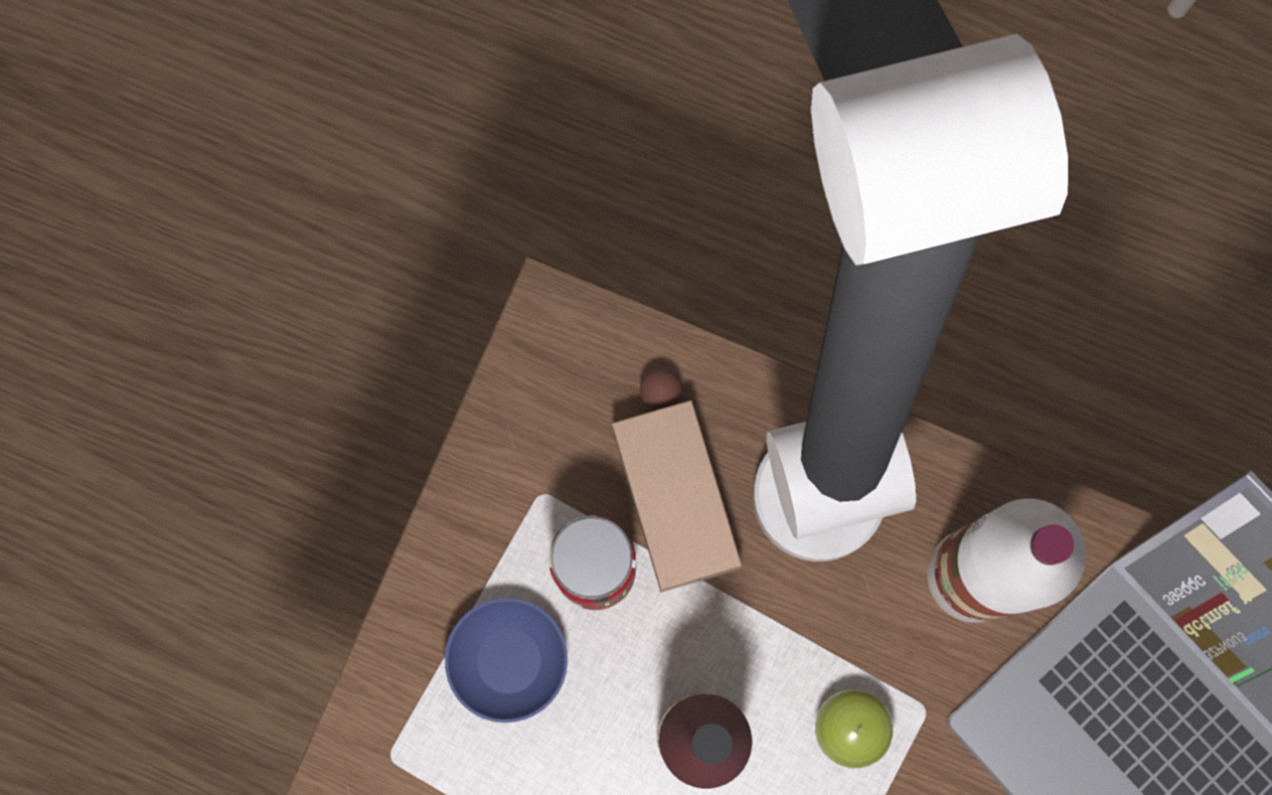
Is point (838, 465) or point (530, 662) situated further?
point (530, 662)

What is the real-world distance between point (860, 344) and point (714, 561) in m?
0.540

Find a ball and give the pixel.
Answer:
(660, 389)

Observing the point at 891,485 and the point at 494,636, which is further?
the point at 494,636

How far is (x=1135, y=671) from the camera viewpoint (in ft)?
5.121

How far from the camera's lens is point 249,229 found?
2.461 metres

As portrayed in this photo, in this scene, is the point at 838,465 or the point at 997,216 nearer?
the point at 997,216

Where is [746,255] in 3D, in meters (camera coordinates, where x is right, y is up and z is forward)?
(0.160, 0.205, 2.454)

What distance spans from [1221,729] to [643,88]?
4.336 feet

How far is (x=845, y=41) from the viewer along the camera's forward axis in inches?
34.23

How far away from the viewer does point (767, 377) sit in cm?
162.4

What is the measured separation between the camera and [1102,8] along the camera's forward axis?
2521 millimetres

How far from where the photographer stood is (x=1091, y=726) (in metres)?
1.552

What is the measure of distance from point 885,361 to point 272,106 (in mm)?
1653

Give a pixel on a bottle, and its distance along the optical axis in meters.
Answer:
[1008, 562], 1.328 meters

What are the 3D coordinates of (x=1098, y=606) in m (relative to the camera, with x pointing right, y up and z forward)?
(0.428, -0.194, 1.572)

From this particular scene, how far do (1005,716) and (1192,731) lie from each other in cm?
17.0

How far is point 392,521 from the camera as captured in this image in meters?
2.385

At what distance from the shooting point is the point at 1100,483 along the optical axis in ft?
7.854
